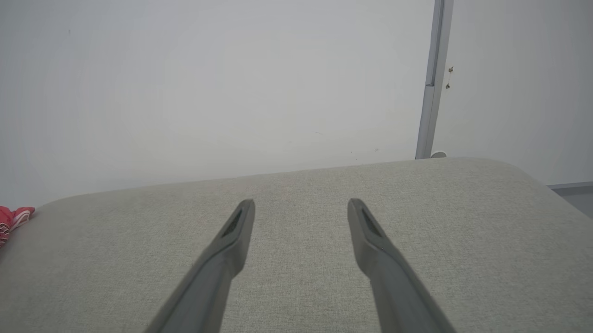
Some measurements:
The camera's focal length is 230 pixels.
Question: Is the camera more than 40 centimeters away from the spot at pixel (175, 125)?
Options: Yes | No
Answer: Yes

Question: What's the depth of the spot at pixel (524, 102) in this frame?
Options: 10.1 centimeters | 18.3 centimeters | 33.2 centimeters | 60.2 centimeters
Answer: 60.2 centimeters

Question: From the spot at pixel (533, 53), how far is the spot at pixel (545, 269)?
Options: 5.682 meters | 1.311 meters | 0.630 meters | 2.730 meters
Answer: 0.630 meters

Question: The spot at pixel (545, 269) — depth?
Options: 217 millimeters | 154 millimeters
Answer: 217 millimeters

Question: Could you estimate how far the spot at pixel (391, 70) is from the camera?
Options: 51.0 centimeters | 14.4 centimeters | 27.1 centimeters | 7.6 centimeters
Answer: 51.0 centimeters

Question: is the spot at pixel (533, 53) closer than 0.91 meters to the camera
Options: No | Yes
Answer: Yes

